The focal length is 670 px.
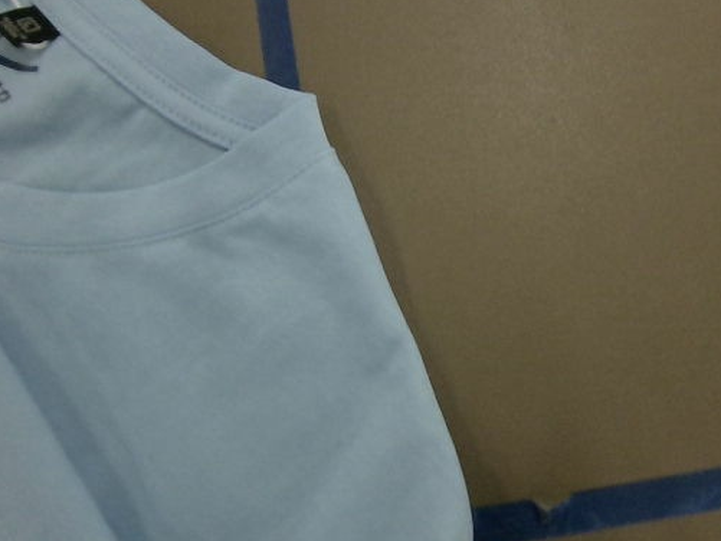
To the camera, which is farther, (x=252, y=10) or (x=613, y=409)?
(x=252, y=10)

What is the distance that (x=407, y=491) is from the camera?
0.168 metres

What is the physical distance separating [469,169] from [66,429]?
0.427 feet

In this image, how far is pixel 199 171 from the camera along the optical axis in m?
0.193

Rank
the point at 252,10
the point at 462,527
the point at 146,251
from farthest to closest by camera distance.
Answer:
1. the point at 252,10
2. the point at 146,251
3. the point at 462,527

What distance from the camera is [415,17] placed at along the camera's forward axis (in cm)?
20.6

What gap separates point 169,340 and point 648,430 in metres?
0.129

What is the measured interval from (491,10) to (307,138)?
0.072 metres

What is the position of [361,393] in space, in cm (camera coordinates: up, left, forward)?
(-3.2, 0.0, 17.6)

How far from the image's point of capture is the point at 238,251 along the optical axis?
18.7 centimetres

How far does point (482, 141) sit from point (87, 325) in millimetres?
123

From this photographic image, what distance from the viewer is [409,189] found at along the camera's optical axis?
191 millimetres

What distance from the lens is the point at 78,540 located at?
167 mm

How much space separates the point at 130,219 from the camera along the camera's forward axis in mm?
192

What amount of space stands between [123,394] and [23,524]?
0.037 metres

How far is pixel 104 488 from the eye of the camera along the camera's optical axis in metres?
0.174

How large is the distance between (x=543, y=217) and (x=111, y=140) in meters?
0.128

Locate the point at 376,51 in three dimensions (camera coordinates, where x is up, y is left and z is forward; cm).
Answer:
(6.8, -0.5, 20.3)

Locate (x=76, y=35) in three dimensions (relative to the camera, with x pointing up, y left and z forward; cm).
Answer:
(7.3, 8.8, 20.9)

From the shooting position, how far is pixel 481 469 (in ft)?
0.560

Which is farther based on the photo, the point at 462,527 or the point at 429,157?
the point at 429,157

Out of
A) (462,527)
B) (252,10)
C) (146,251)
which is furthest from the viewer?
(252,10)

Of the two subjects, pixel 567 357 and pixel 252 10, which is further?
pixel 252 10
